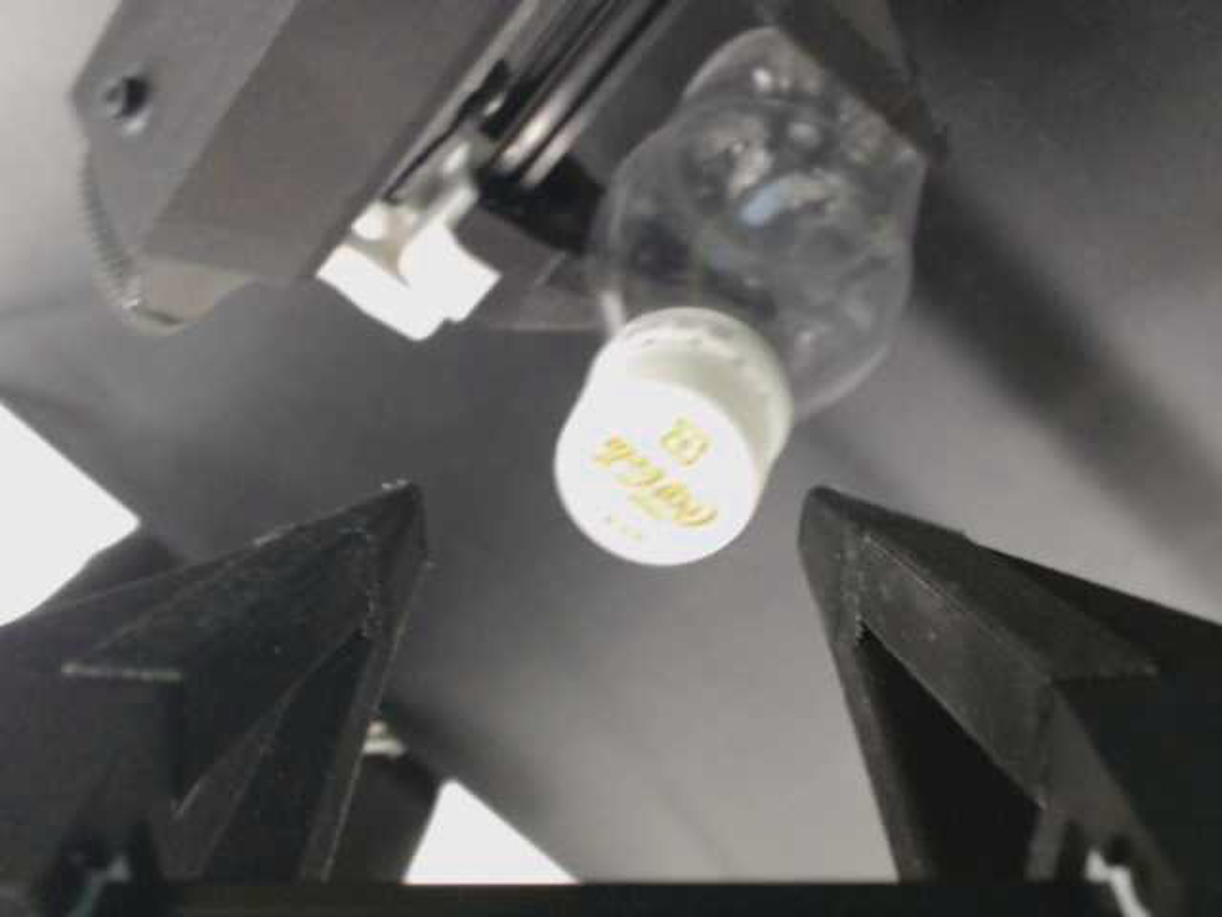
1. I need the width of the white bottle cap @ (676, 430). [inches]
1.2 in.
